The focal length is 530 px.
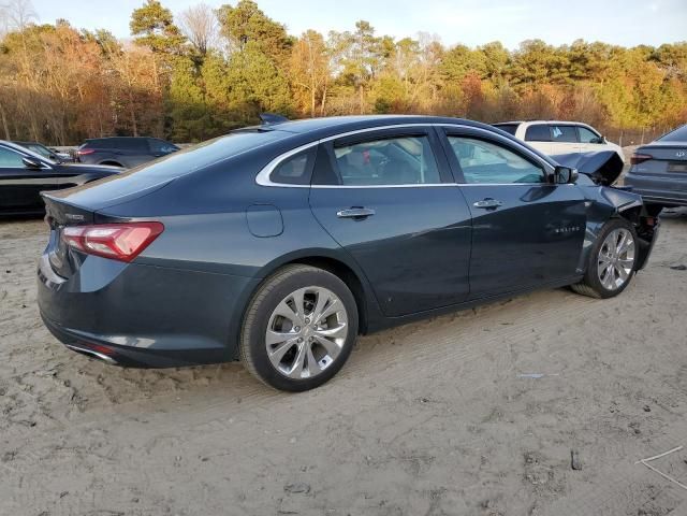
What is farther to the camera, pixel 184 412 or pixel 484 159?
pixel 484 159

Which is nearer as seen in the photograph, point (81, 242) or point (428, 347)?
point (81, 242)

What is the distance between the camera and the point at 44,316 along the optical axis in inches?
114

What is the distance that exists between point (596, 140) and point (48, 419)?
1488 centimetres

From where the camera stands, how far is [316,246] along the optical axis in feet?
9.64

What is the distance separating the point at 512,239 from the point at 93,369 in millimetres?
2938

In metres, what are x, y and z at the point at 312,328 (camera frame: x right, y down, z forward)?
(-0.17, 0.40, 3.01)

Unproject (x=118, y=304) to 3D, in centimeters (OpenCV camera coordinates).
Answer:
(-109, 23, 257)

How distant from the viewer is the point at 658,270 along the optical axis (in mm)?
5574

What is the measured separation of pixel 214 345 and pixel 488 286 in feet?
6.55

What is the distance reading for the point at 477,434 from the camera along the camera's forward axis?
2.64 metres

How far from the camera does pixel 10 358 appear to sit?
3.46 meters

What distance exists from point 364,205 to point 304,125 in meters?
0.73

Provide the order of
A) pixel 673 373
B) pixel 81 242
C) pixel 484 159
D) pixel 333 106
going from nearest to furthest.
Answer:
pixel 81 242, pixel 673 373, pixel 484 159, pixel 333 106

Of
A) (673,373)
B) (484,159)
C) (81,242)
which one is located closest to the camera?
(81,242)

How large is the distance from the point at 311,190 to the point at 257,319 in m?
0.79

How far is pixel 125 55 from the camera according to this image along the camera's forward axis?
4150cm

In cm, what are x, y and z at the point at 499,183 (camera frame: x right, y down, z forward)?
(113, -54, 384)

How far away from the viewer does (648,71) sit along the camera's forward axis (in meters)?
57.7

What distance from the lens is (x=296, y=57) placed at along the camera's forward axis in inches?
1736

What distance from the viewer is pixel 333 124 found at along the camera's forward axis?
3.33 meters

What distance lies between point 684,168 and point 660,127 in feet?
179

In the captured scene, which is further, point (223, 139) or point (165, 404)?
point (223, 139)
